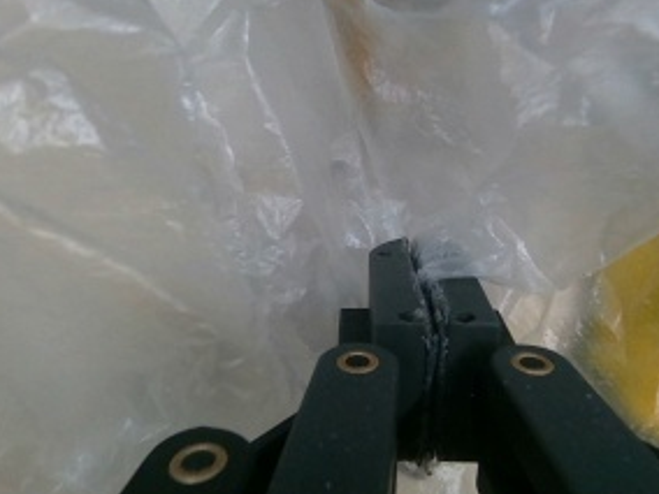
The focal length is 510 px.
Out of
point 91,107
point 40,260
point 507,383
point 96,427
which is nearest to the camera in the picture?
point 507,383

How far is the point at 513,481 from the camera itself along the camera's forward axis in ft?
0.220

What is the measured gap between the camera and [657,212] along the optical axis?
139 millimetres

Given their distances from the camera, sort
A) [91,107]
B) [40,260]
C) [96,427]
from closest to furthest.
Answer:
[96,427]
[40,260]
[91,107]

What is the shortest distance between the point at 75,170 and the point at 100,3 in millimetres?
62

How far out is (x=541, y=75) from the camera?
15.9 centimetres

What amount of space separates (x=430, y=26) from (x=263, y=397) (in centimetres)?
12.7

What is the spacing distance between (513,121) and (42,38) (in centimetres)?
15.7

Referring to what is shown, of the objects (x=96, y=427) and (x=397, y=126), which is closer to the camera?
(x=96, y=427)

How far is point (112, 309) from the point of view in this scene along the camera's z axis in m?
0.140

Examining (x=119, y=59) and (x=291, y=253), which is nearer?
(x=291, y=253)

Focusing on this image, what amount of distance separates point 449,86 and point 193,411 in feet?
0.400

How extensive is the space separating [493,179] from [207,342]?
9.2cm

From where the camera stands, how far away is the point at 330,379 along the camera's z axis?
7.0 centimetres

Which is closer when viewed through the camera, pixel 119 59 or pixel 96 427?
pixel 96 427

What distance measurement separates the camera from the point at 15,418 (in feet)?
0.407

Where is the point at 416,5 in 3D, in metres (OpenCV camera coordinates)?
(0.030, -0.082, 0.168)

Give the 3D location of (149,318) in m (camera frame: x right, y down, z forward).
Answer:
(-0.048, 0.019, 0.140)

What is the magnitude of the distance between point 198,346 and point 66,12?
0.407 feet

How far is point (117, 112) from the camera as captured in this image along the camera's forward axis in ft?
0.553

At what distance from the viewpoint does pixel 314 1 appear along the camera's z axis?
0.169m

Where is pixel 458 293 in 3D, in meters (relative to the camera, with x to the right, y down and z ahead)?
(0.024, 0.009, 0.091)

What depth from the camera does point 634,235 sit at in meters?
0.136
